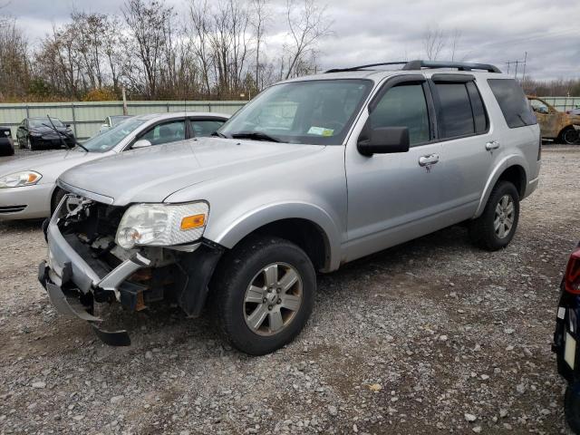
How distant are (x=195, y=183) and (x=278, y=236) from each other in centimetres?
73

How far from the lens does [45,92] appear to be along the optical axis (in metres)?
29.4

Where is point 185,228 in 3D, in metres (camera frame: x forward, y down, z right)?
(2.50, 0.06, -0.56)

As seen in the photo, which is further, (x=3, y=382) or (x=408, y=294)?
(x=408, y=294)

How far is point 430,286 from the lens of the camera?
407 centimetres

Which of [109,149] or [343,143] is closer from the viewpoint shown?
[343,143]

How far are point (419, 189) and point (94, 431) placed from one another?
9.21 feet

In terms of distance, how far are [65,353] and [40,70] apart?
3229 centimetres

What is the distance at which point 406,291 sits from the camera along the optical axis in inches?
156

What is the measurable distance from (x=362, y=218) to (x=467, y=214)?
1.51 m

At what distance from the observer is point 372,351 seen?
10.1ft

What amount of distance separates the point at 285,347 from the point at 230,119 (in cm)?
225

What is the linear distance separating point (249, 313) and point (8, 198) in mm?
4182

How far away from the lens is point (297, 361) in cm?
296

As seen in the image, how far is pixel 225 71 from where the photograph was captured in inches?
1078

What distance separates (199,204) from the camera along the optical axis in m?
2.56

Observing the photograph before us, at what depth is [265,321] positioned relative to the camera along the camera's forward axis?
9.74ft

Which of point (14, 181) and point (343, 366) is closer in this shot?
point (343, 366)

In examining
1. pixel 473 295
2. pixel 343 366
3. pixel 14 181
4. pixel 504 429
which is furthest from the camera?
pixel 14 181

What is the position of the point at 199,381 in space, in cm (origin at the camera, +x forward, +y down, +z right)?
(277, 97, -54)

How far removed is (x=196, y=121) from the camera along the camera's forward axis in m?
6.59

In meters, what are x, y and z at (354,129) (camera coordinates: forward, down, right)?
(3.35, -0.64, 0.47)

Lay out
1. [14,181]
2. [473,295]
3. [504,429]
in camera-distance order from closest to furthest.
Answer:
1. [504,429]
2. [473,295]
3. [14,181]
